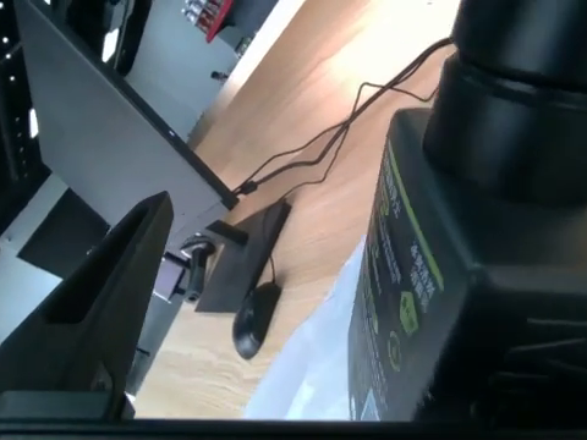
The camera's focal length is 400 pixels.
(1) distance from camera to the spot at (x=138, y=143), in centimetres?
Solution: 41.6 cm
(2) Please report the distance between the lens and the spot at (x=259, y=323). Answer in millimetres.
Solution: 420 mm
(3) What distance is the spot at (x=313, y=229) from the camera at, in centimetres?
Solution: 45.6 cm
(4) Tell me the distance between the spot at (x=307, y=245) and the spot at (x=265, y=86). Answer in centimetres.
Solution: 24.1 cm
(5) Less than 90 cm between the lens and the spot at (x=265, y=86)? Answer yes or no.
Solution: yes
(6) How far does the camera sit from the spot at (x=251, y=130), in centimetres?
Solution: 66.0 cm
